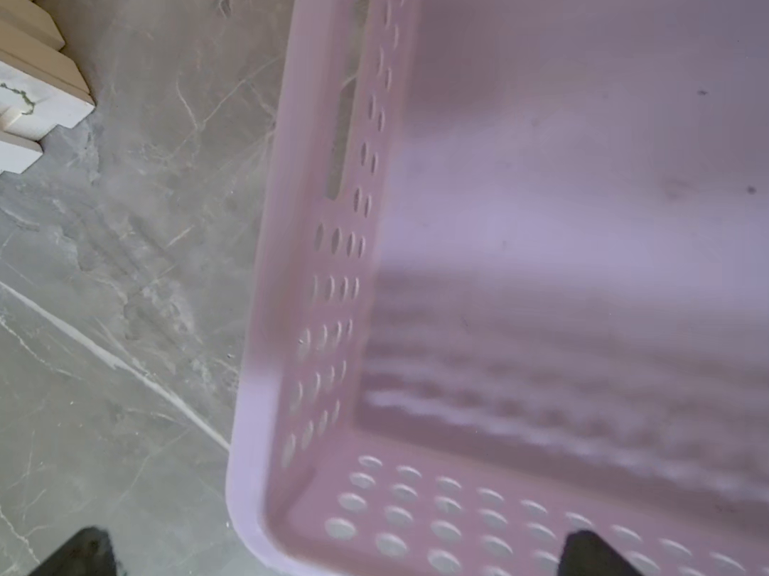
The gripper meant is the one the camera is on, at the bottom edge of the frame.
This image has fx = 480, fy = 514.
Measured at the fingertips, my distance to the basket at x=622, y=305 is 146 mm.
